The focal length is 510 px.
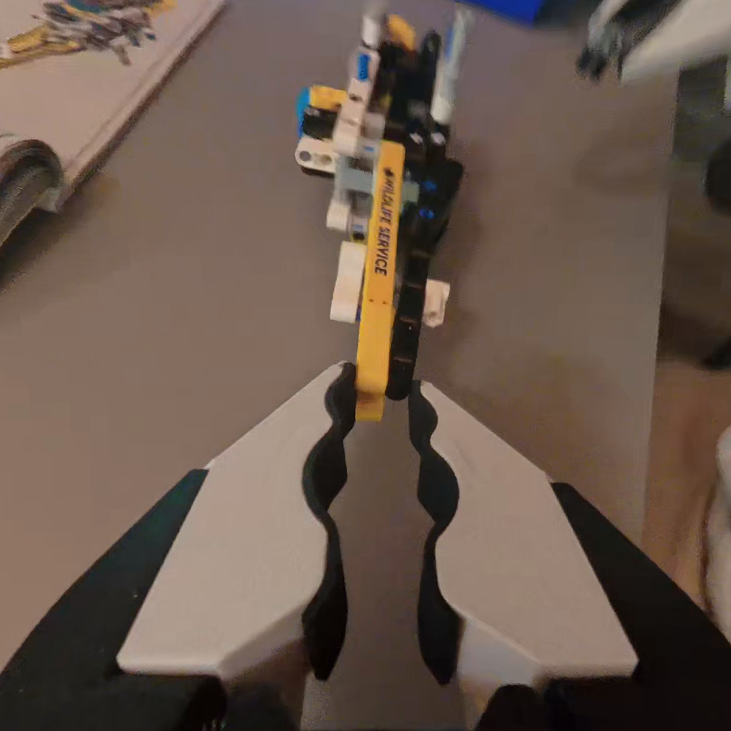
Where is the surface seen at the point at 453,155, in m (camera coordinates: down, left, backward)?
(-0.111, -0.049, -0.293)

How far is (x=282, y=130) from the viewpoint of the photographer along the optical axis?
0.28 metres

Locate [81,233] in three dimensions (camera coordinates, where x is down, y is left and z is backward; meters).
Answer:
(-0.050, 0.112, -0.217)

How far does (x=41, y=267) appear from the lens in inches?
8.04

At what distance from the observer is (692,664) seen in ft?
0.19

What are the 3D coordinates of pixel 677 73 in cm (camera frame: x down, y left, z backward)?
(-21.4, -23.5, -40.0)

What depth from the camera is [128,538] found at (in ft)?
0.26

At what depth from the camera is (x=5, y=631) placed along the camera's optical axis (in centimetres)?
13.4

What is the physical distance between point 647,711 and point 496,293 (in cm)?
20.2

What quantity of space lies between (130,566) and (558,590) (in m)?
0.06

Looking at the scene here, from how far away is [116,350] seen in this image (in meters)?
0.19

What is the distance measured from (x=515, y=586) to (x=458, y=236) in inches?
8.26

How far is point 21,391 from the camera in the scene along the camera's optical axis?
0.574ft

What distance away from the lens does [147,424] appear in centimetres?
17.5

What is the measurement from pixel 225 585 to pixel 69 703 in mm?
22

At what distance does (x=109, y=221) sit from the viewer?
223mm
